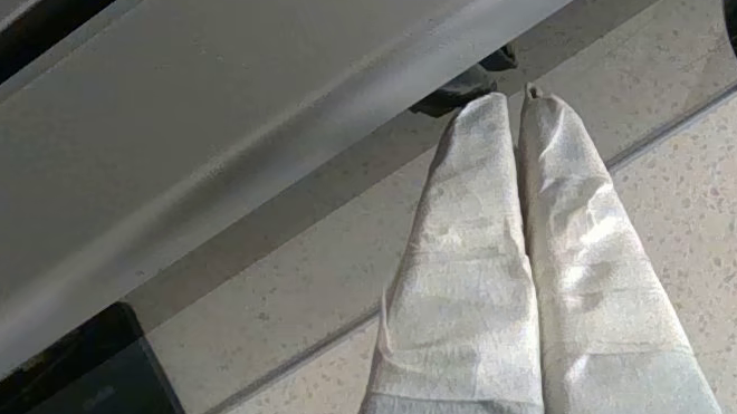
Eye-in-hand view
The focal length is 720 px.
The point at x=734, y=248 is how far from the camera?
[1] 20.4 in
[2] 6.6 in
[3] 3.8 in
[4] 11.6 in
4
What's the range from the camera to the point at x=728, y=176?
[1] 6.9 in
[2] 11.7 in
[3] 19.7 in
2
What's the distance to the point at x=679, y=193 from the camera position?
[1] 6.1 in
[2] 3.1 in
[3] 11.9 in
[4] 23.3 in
3
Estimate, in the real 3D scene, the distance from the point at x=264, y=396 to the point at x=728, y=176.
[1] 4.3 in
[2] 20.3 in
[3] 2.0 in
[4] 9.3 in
4
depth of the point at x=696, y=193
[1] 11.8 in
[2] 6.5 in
1
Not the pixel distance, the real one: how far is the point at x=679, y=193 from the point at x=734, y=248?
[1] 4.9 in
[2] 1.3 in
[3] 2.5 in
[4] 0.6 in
2
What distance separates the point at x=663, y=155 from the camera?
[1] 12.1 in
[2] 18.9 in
1
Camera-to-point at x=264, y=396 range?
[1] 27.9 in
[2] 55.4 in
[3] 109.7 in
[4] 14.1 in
4
